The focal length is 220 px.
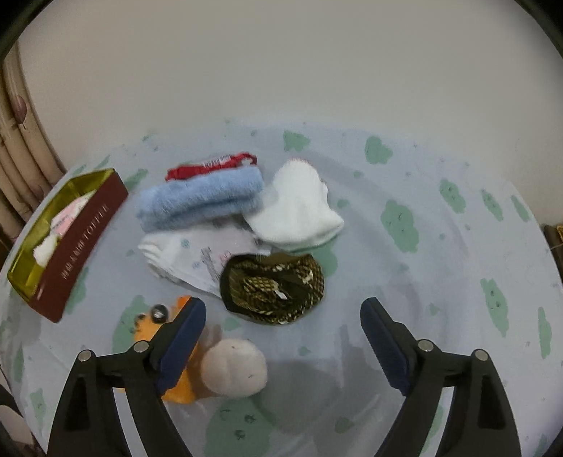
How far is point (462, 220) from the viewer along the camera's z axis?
8.21 inches

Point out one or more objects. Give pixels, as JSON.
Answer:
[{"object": "gold tin", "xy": [31, 247]}]

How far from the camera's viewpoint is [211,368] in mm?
110

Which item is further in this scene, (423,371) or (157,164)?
(157,164)

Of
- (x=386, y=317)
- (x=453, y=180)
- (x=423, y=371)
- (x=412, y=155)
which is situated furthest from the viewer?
(x=412, y=155)

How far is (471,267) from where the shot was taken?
165 mm

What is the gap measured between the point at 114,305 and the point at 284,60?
1.335 ft

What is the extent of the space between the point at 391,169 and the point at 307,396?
0.918 ft

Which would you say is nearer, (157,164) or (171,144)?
(157,164)

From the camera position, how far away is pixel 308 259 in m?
0.17

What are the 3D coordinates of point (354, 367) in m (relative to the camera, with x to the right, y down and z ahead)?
(0.051, 0.097, 0.128)

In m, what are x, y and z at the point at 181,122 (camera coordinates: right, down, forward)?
(-0.210, -0.227, 0.399)

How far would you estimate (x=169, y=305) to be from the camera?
0.549 feet

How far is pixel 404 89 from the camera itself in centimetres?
27.2

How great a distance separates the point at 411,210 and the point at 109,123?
678 mm

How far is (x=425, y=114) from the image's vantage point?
0.29 metres

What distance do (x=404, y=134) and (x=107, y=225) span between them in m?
0.50

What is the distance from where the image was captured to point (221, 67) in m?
0.30
